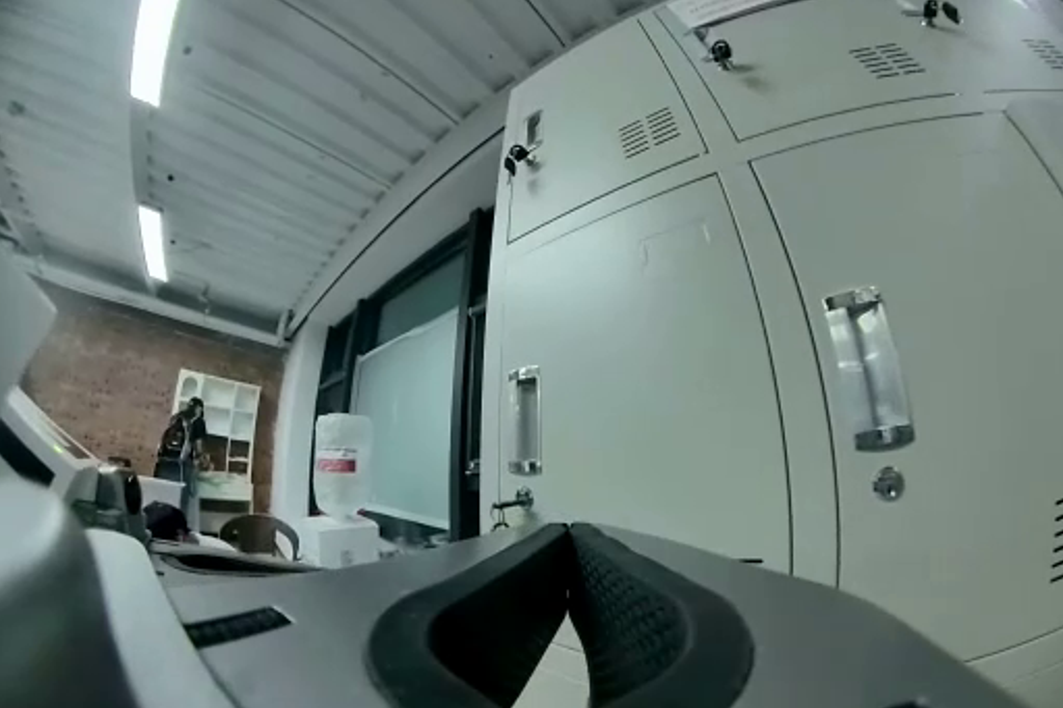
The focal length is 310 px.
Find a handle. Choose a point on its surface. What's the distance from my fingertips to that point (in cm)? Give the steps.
Where the fingertips would meet: pixel (546, 521), depth ≈ 10.7 cm
Handle: pixel (526, 380), depth ≈ 32.3 cm
Ahead = object depth − fingertip depth = 32.3 − 10.7 = 21.6 cm
Right of the fingertips ≈ -3.4 cm
Down from the fingertips ≈ -4.6 cm
Total distance = √(ahead² + right² + down²) = √(21.6² + (-3.4)² + (-4.6)²) = 22.3 cm
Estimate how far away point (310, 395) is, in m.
3.01
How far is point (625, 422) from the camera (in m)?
0.25
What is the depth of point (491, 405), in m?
0.34
